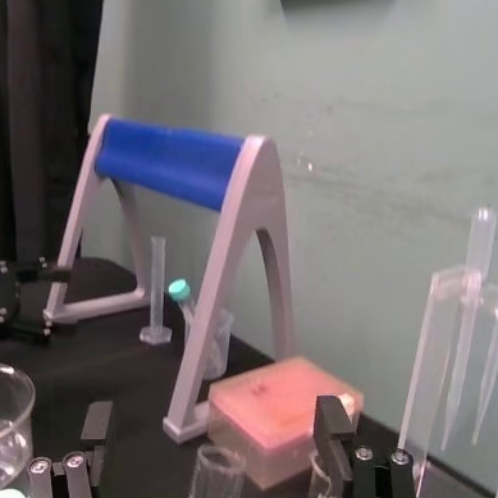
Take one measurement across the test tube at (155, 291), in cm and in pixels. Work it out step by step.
Real size ≈ 13.9 cm
Edges: (155, 237), (155, 345)
Apparent size = 345 − 237 = 108 px
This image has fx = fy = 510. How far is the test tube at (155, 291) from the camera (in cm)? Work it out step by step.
Distance from the camera = focal length × real size / apparent size = 510 × 13.9 / 108 = 65.6 cm
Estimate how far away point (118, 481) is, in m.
0.409
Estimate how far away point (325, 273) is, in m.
0.875
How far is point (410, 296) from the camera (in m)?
0.747
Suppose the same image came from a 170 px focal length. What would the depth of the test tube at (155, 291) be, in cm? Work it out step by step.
Distance from the camera = focal length × real size / apparent size = 170 × 13.9 / 108 = 21.9 cm
